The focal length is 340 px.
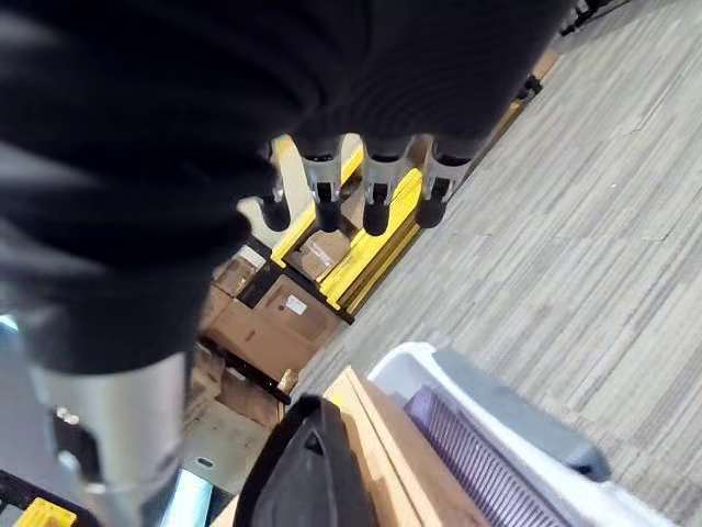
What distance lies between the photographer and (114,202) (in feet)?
0.20

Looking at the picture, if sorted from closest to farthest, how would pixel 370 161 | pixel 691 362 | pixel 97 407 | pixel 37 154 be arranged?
pixel 37 154 → pixel 97 407 → pixel 370 161 → pixel 691 362

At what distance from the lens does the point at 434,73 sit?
7.5 centimetres

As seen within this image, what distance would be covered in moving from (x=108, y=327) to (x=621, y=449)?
71.0 cm

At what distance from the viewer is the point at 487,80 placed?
0.258 ft

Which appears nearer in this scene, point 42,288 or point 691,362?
point 42,288

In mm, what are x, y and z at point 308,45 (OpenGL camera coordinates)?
(-4, 42, -62)

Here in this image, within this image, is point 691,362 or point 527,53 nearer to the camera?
point 527,53

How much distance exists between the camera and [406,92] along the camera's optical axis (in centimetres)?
8.0

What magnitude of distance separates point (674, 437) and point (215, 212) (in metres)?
0.68

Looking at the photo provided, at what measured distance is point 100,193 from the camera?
5.9cm

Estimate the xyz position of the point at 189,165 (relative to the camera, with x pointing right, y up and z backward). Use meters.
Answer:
(-0.026, 0.021, -0.063)

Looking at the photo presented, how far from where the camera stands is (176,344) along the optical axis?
8.0 cm

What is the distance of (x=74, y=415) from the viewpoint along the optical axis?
0.08m

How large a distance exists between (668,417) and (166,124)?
2.294ft

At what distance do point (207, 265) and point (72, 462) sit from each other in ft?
0.34

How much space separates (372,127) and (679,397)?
0.66 meters

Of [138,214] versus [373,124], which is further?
[373,124]

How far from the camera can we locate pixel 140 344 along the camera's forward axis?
0.245 feet

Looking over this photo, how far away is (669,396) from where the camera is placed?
1.636 ft

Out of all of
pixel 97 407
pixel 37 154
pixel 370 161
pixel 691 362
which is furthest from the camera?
pixel 691 362

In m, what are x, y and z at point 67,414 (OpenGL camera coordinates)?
(-0.065, -0.033, -0.084)
